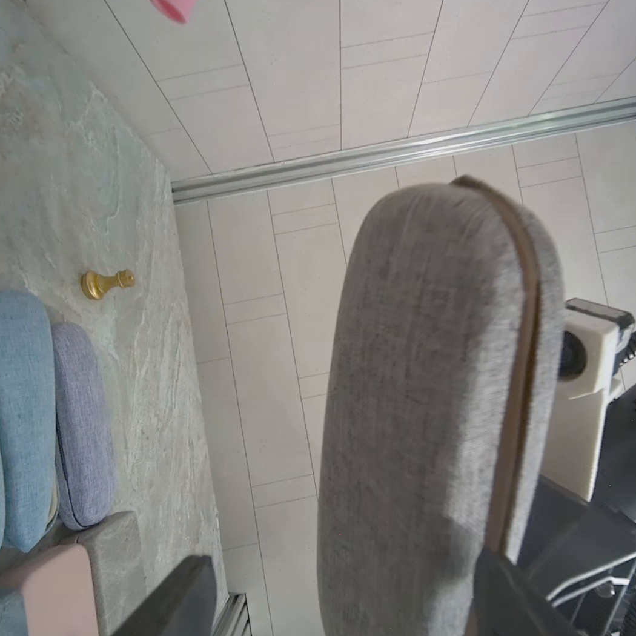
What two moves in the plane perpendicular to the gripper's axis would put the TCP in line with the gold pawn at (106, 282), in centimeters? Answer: Left: 24.9 cm, down: 5.6 cm
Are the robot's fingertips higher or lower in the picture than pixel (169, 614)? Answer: Higher
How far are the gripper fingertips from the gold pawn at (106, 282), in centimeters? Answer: About 42.2 cm
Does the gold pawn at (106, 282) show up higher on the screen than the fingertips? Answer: Yes
